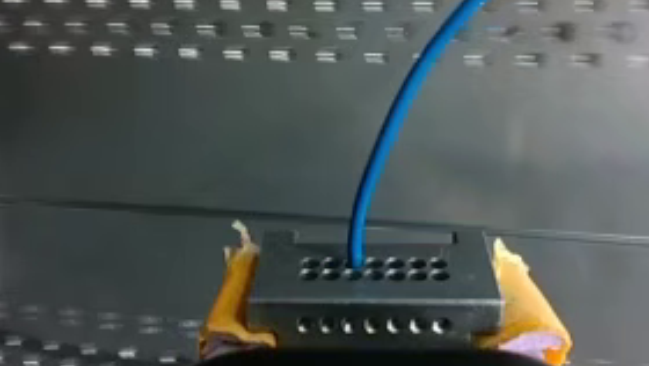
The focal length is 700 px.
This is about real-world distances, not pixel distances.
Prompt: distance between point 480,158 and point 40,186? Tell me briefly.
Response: Straight-line distance, point 480,158 to point 40,186: 19.9 cm.

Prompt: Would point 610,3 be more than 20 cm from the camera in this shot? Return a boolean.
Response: true

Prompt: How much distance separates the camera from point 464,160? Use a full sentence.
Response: The camera is separated from point 464,160 by 27.8 cm.

